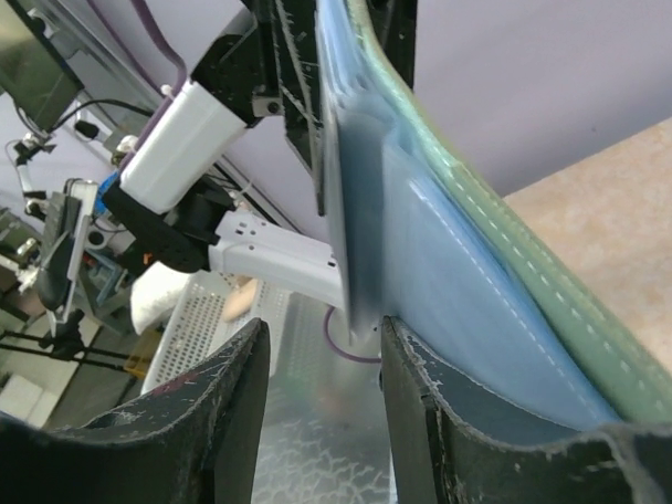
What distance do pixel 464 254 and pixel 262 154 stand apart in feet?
2.363

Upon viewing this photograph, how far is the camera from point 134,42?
0.672 meters

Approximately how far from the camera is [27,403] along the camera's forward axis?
3.758 meters

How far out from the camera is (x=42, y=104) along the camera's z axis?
26.79 inches

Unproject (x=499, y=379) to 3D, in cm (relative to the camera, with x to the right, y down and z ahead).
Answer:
(3.3, 2.6, 9.5)

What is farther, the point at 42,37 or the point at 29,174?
the point at 29,174

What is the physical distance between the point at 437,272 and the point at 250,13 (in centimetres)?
26.9

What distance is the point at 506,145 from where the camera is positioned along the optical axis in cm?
73.0

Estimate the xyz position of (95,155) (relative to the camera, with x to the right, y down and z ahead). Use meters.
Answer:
(-1.761, -0.707, 3.504)

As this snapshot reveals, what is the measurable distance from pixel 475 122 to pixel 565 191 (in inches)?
6.48

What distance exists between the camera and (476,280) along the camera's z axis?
9.2 centimetres

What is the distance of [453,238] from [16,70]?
0.764 m

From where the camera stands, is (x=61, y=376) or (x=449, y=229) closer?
(x=449, y=229)

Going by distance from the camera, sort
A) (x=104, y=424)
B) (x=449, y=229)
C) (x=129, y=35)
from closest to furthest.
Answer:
1. (x=104, y=424)
2. (x=449, y=229)
3. (x=129, y=35)

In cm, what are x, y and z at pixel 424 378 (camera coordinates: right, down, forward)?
(1.8, 2.5, 9.4)

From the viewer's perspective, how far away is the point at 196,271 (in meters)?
0.520

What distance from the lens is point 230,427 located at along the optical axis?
0.089 meters

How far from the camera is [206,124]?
0.380m

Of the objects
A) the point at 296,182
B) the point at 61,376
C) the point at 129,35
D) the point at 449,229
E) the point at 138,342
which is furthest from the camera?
the point at 61,376

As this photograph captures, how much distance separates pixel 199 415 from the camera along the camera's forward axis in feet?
0.250

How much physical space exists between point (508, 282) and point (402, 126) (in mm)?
38

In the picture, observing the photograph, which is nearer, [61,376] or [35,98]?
[35,98]

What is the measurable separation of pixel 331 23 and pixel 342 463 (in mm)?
573
